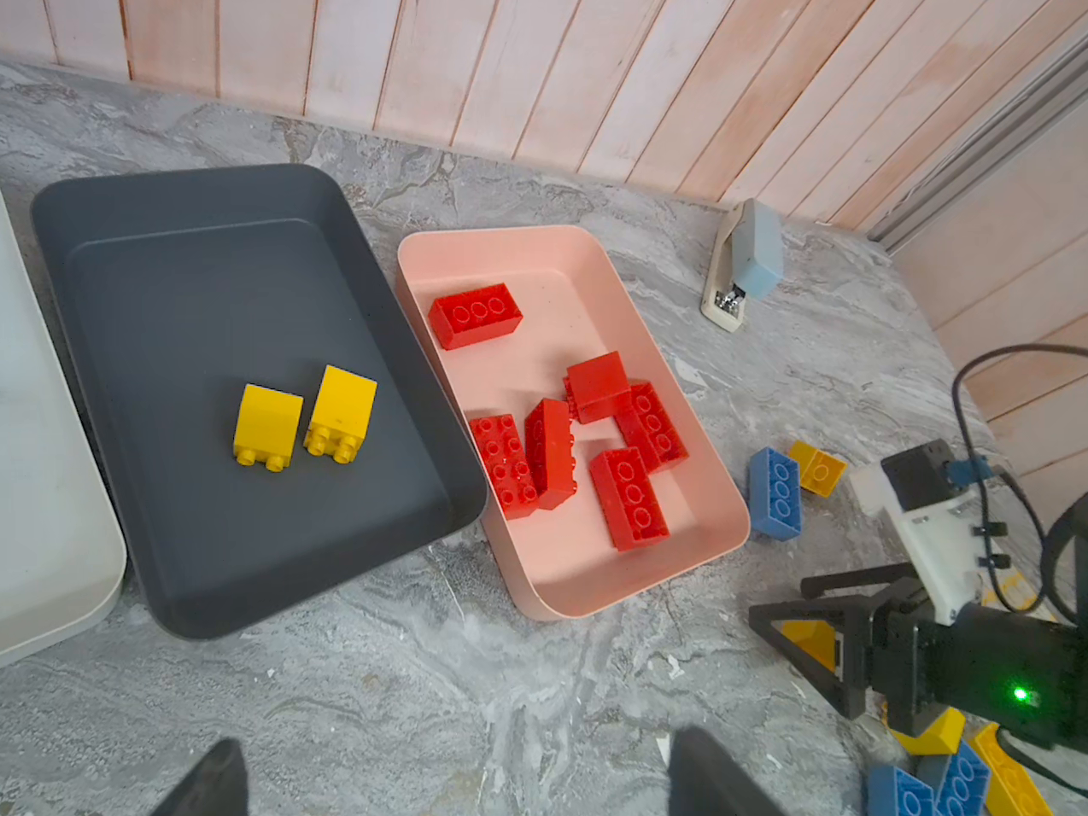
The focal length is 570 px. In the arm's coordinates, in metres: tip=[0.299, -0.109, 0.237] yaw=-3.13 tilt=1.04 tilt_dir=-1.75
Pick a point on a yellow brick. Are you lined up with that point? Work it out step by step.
Yellow brick: pixel (342, 412)
Spot straight below the gripper: (306, 798)
Gap right in the image ≈ -0.007 m (as if seen from straight overhead; perspective puts the point's pixel right of the landing spot)
Gap up in the image ≈ 0.181 m
Image right, in the arm's axes = (cos(yaw), sin(yaw)) = (cos(-3.13), sin(-3.13)) = (-1.000, -0.012)
Image up, in the arm's axes = (-sin(yaw), cos(yaw)) = (0.012, -1.000)
Move = gap right × image right + gap up × image up = -0.007 × (-1.000, -0.012) + 0.181 × (0.012, -1.000) = (0.009, -0.181) m
Target = tip + move = (0.299, -0.109) + (0.009, -0.181) = (0.308, -0.290) m
Length of the move = √(0.009² + (-0.181)²) = 0.181 m
Lined up (within 0.02 m)? 0.181 ≥ 0.02, so no
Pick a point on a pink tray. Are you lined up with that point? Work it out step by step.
Pink tray: pixel (570, 576)
Spot straight below the gripper: (306, 798)
Gap right in the image ≈ 0.154 m
Gap up in the image ≈ 0.117 m
Image right, in the arm's axes = (cos(yaw), sin(yaw)) = (cos(-3.13), sin(-3.13)) = (-1.000, -0.012)
Image up, in the arm's axes = (-sin(yaw), cos(yaw)) = (0.012, -1.000)
Move = gap right × image right + gap up × image up = 0.154 × (-1.000, -0.012) + 0.117 × (0.012, -1.000) = (-0.153, -0.119) m
Target = tip + move = (0.299, -0.109) + (-0.153, -0.119) = (0.146, -0.228) m
Length of the move = √((-0.153)² + (-0.119)²) = 0.194 m
Lined up (within 0.02 m)? 0.194 ≥ 0.02, so no
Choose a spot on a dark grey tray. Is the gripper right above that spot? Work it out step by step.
Dark grey tray: pixel (216, 277)
Spot straight below the gripper: (306, 798)
Gap right in the image ≈ -0.097 m
Gap up in the image ≈ 0.284 m
Image right, in the arm's axes = (cos(yaw), sin(yaw)) = (cos(-3.13), sin(-3.13)) = (-1.000, -0.012)
Image up, in the arm's axes = (-sin(yaw), cos(yaw)) = (0.012, -1.000)
Move = gap right × image right + gap up × image up = -0.097 × (-1.000, -0.012) + 0.284 × (0.012, -1.000) = (0.100, -0.283) m
Target = tip + move = (0.299, -0.109) + (0.100, -0.283) = (0.399, -0.392) m
Length of the move = √(0.100² + (-0.283)²) = 0.300 m
Lined up (within 0.02 m)? 0.300 ≥ 0.02, so no
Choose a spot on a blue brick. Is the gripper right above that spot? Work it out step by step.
Blue brick: pixel (899, 796)
Spot straight below the gripper: (306, 798)
Gap right in the image ≈ 0.370 m
Gap up in the image ≈ -0.001 m
Image right, in the arm's axes = (cos(yaw), sin(yaw)) = (cos(-3.13), sin(-3.13)) = (-1.000, -0.012)
Image up, in the arm's axes = (-sin(yaw), cos(yaw)) = (0.012, -1.000)
Move = gap right × image right + gap up × image up = 0.370 × (-1.000, -0.012) + (-0.001) × (0.012, -1.000) = (-0.370, -0.003) m
Target = tip + move = (0.299, -0.109) + (-0.370, -0.003) = (-0.071, -0.112) m
Length of the move = √((-0.370)² + (-0.003)²) = 0.370 m
Lined up (within 0.02 m)? 0.370 ≥ 0.02, so no
